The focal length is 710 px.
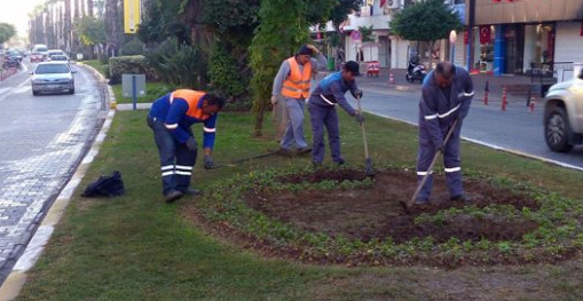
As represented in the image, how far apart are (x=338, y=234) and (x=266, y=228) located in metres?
0.65

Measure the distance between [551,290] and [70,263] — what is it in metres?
3.73

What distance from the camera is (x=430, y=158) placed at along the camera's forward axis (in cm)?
754

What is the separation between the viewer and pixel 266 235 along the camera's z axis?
6.33 m

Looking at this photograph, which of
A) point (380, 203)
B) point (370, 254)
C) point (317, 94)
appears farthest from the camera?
point (317, 94)

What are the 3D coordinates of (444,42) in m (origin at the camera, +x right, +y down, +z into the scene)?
(10.03, -7.03, 46.29)

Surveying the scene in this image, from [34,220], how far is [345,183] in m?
3.52

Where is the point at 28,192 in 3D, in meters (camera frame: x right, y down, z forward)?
(-3.41, 0.55, 9.38)

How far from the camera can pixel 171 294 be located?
5054 mm

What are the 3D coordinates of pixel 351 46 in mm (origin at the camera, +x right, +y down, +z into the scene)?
(5347, -9358, 63881)

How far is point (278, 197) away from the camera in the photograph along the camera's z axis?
8.11 m

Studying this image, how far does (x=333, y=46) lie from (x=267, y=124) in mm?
36037

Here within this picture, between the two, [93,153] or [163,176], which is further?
[93,153]

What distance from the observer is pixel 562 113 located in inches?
454

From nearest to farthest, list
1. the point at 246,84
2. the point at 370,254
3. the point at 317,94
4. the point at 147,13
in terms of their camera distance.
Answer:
the point at 370,254
the point at 317,94
the point at 246,84
the point at 147,13

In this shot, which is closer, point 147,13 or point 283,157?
point 283,157

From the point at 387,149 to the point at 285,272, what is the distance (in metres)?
6.48

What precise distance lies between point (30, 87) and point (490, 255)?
112 ft

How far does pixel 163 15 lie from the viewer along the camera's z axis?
2364cm

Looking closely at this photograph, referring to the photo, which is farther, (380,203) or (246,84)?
(246,84)

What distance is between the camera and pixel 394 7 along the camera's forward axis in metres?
51.4

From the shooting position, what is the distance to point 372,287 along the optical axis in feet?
16.4

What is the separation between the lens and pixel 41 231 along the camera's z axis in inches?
278
